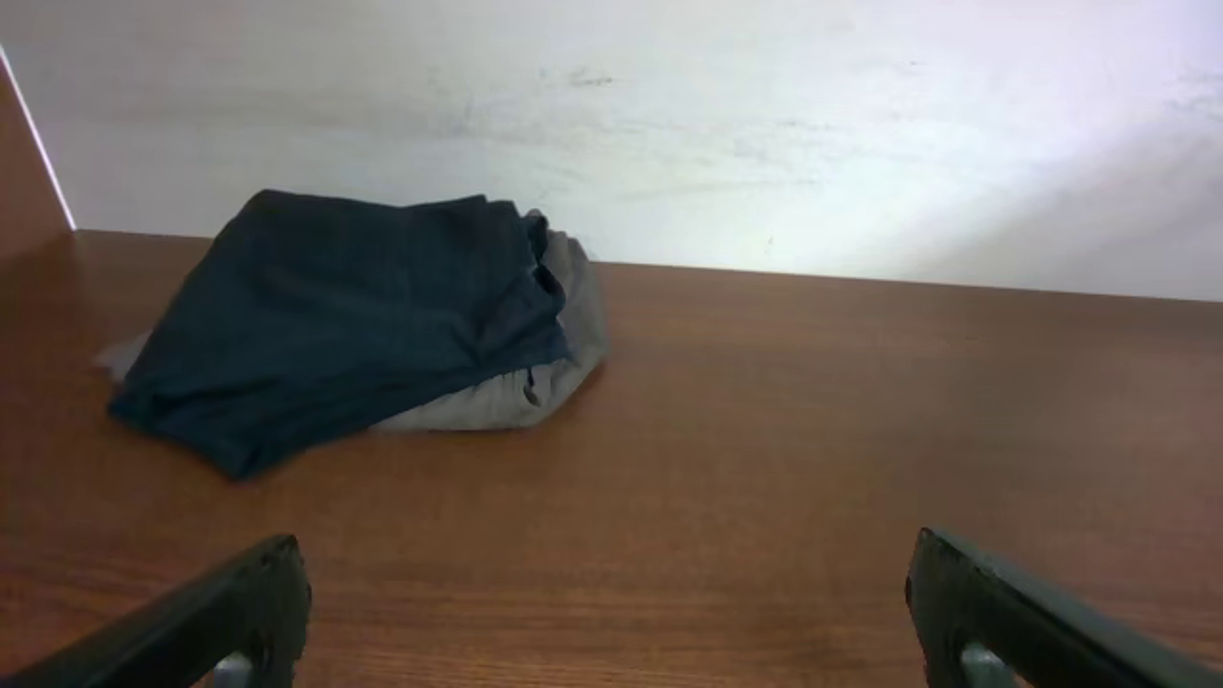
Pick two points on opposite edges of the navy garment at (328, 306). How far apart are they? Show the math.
True span ≈ 30.9 cm
Edges: (124, 383), (546, 224)
Span in pixels = √((546 - 124)² + (383 - 224)²) = 451 px
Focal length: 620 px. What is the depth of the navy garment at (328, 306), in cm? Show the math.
Distance = focal length · true span / span in pixels = 620 · 30.9 / 451 = 42.5 cm
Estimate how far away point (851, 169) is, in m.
0.569
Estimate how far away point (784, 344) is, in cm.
50.4
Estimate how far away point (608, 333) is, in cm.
50.0
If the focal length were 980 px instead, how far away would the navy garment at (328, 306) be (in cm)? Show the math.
Distance = focal length · true span / span in pixels = 980 · 30.9 / 451 = 67.1 cm
